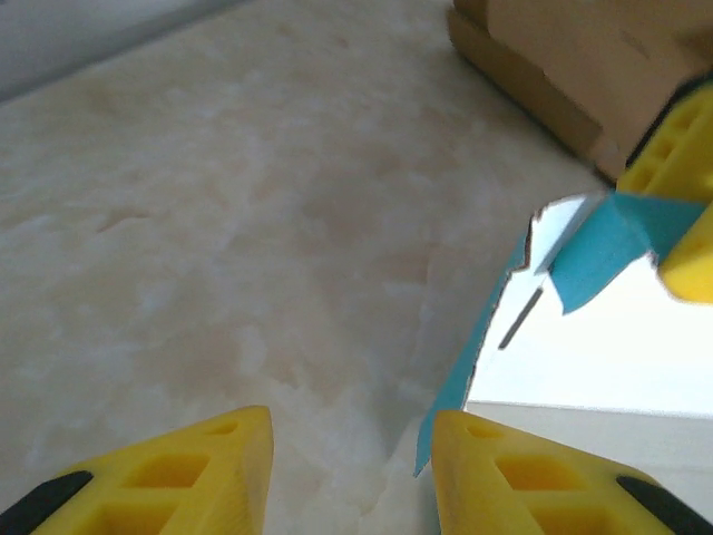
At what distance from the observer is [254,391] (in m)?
0.210

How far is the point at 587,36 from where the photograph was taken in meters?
0.424

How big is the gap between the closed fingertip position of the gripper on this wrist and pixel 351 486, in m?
0.122

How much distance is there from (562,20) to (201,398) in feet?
1.555

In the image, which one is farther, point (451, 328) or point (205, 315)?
point (451, 328)

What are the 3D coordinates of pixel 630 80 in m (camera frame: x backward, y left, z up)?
(-0.401, -0.260, 0.176)

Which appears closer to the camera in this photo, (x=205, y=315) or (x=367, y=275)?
(x=205, y=315)

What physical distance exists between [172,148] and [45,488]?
0.806ft

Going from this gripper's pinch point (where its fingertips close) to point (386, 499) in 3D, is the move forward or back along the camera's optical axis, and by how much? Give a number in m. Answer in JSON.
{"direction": "forward", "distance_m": 0.104}

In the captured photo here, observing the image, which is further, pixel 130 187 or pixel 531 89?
pixel 531 89

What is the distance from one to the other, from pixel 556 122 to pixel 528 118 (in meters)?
0.032

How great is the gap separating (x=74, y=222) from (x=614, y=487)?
262 millimetres

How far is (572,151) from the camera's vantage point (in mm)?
334

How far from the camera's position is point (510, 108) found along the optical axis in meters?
0.351

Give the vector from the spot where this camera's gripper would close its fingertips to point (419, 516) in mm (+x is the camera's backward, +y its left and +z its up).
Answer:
(-103, -31, -76)

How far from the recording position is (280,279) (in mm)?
241

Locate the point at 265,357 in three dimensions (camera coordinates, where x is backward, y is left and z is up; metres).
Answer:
(-0.219, 0.042, -0.043)

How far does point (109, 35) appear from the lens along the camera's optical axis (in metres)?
0.310

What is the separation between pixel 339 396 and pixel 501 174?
0.198 meters

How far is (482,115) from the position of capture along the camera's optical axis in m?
0.341

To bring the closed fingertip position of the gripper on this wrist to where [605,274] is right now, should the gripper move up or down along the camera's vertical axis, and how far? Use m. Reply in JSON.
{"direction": "up", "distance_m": 0.033}

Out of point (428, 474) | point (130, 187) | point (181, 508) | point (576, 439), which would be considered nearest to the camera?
point (181, 508)

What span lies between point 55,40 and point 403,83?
24.5 cm

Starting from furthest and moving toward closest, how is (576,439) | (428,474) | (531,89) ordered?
(531,89) > (576,439) > (428,474)

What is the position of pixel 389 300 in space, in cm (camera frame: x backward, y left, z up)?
(-24.7, -2.3, -1.6)

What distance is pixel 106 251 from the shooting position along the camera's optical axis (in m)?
0.231

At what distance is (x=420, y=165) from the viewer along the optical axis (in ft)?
0.991
